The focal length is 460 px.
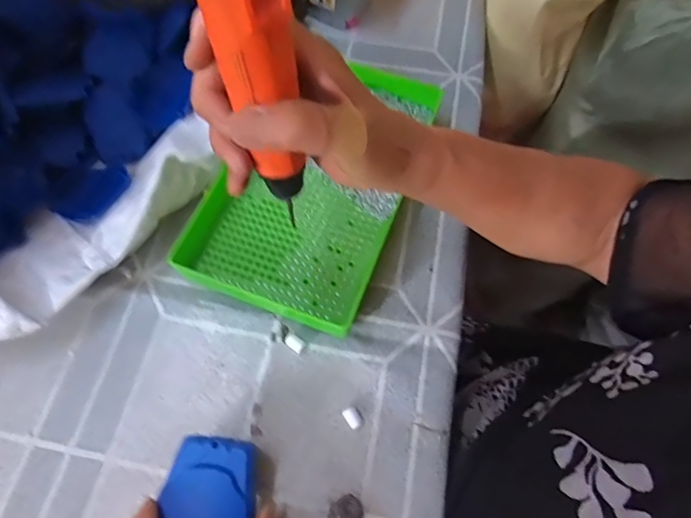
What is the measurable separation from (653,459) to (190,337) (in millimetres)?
299

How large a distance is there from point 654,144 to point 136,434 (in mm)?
589

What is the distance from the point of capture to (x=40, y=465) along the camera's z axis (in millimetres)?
315

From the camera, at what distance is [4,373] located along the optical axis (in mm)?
337

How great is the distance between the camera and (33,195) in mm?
388

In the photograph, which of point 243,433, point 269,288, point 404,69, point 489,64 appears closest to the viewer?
point 243,433

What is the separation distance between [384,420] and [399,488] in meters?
0.045

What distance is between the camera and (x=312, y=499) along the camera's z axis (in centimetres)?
30.7

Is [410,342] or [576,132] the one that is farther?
[576,132]

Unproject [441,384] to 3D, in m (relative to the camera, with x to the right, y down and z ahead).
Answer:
(0.070, 0.092, 0.340)

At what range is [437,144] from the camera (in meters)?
0.257

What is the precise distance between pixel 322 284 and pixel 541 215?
16.8 cm

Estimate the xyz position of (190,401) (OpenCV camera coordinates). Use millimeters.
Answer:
(-112, 104, 335)

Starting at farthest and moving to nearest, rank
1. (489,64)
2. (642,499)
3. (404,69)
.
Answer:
1. (489,64)
2. (404,69)
3. (642,499)

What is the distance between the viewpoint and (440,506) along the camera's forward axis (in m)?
0.307

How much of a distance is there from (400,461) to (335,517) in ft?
0.183

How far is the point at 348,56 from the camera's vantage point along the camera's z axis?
1.571ft

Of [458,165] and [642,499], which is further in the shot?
[458,165]

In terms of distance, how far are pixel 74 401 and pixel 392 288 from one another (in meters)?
0.250

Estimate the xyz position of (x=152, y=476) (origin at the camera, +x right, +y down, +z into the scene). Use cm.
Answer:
(-13.1, 14.8, 31.4)

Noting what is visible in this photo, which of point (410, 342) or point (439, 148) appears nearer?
point (439, 148)

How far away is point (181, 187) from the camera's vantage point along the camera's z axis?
0.358 m

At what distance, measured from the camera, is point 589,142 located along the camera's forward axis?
0.528 metres
